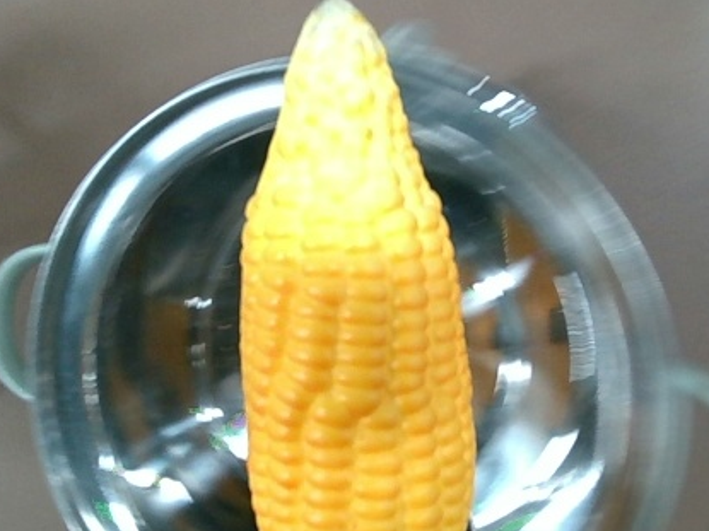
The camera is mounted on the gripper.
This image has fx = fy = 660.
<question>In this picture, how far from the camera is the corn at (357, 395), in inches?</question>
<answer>4.3 inches</answer>
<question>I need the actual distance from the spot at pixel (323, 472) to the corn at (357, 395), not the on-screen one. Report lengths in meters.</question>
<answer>0.016 meters</answer>
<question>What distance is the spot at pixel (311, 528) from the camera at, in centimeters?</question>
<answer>11.5 centimeters</answer>
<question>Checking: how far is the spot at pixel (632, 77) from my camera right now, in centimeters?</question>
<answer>31.0 centimeters</answer>
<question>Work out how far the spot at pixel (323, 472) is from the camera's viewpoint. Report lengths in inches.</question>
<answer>4.4 inches</answer>
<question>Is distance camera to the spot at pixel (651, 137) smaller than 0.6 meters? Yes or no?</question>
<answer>yes</answer>
